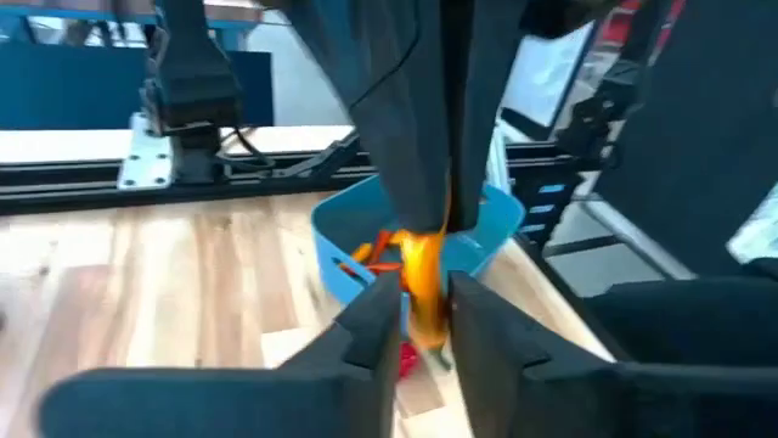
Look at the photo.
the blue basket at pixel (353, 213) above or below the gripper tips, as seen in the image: above
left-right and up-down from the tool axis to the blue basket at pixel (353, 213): left 5.1 cm, then down 7.5 cm
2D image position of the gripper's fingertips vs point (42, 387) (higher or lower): higher
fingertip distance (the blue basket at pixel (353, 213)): 30.4 cm
